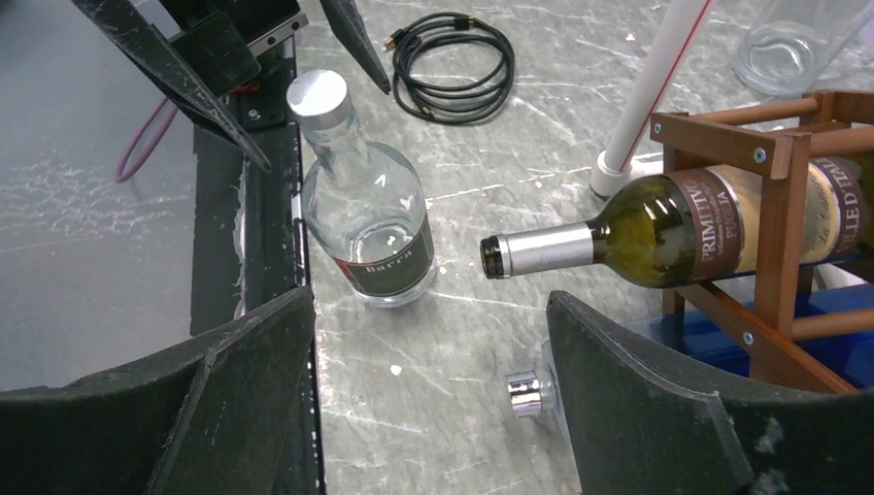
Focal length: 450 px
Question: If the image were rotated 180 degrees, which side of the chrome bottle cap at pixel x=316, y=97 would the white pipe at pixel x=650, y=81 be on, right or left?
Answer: left

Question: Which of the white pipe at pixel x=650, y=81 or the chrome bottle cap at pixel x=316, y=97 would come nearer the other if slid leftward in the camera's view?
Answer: the white pipe

